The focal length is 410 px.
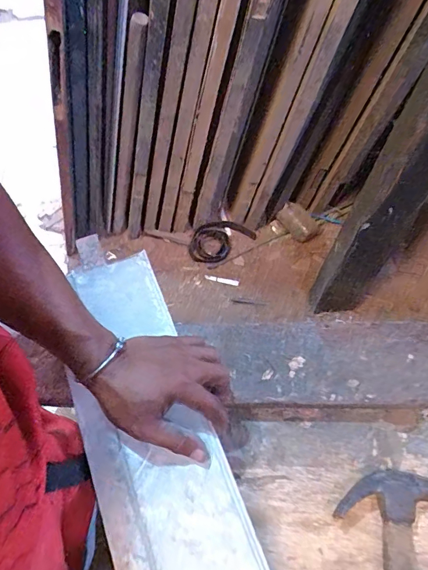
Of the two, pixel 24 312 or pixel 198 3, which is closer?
pixel 24 312

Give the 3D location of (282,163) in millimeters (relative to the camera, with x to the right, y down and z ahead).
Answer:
(218, -388, 1291)

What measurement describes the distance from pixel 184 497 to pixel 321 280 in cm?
104.1

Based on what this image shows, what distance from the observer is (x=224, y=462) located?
0.412m

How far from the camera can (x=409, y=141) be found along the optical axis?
1.131 m

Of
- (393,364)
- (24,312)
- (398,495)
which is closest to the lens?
(24,312)

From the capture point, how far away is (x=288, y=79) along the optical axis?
99.1cm

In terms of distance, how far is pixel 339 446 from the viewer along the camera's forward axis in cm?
49.3

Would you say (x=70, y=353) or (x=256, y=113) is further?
(x=256, y=113)

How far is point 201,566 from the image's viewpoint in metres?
0.369

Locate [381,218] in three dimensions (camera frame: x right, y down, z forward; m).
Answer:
(0.481, -0.192, 1.184)

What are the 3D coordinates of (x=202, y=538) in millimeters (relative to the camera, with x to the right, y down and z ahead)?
(-11, 231, 378)

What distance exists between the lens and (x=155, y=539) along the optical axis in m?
0.376

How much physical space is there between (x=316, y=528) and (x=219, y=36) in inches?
34.58

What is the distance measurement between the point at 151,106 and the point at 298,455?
0.864 meters

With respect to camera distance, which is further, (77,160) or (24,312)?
(77,160)

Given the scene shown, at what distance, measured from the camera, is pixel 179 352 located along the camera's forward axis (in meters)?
0.422

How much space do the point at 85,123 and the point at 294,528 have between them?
0.940 metres

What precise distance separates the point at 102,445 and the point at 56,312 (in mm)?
147

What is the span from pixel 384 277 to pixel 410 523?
0.967m

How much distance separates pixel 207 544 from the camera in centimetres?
37.7

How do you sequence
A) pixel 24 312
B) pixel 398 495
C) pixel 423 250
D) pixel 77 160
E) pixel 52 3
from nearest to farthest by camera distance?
pixel 24 312, pixel 398 495, pixel 52 3, pixel 77 160, pixel 423 250

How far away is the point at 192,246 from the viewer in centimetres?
139.2
